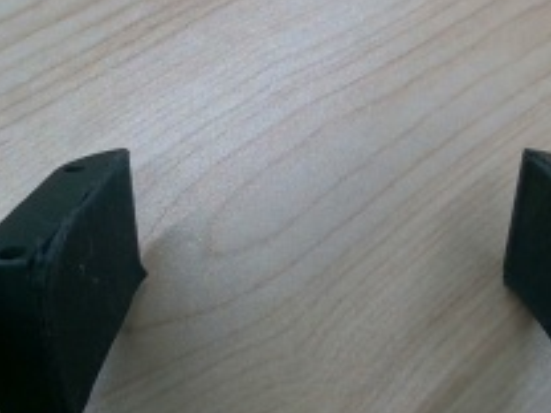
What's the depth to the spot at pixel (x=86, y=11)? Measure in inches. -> 5
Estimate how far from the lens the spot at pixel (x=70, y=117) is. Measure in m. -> 0.12
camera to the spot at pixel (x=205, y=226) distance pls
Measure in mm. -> 108
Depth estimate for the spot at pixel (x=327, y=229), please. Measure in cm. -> 11
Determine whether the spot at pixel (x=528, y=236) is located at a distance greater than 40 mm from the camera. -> yes
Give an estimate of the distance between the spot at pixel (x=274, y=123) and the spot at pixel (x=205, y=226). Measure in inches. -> 1
